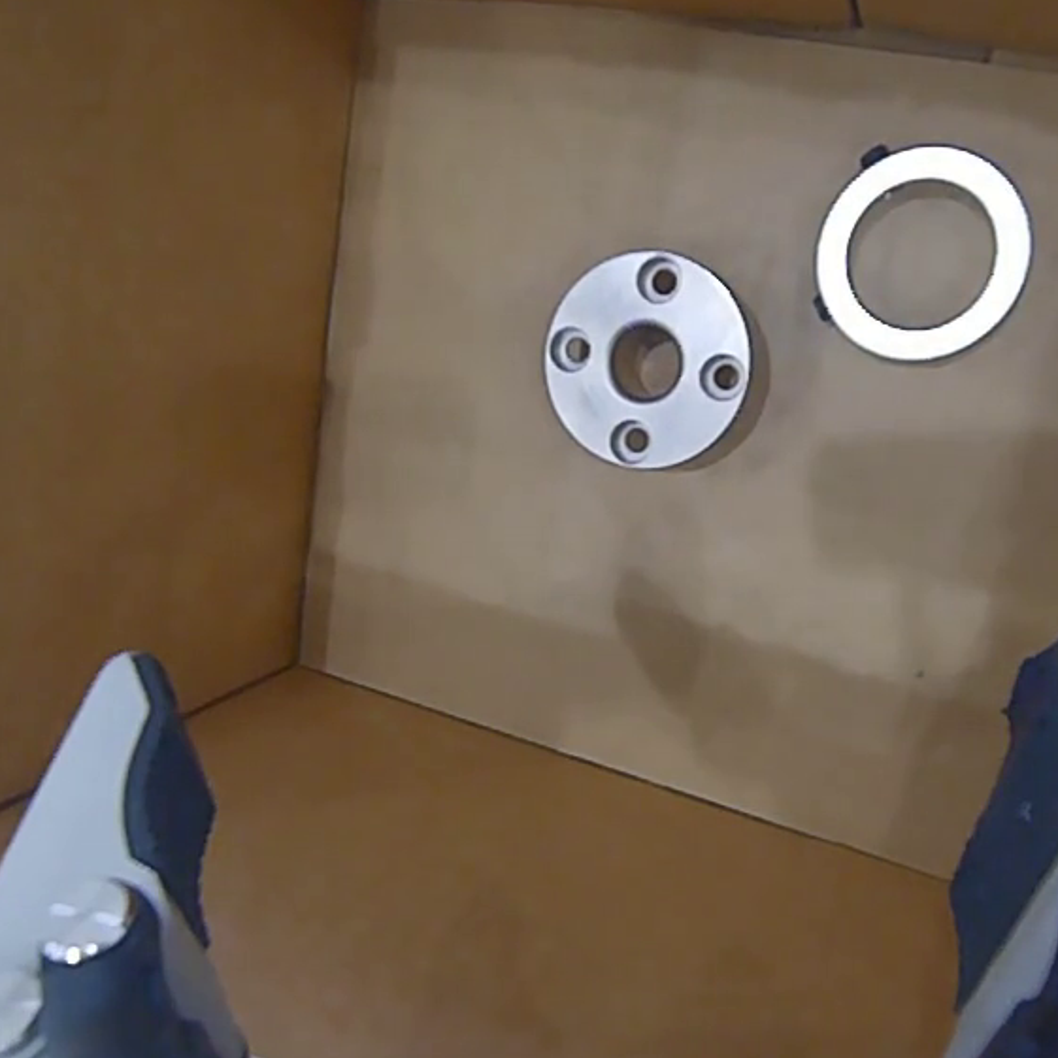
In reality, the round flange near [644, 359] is 6 cm wide.
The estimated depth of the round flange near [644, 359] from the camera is 26 cm.
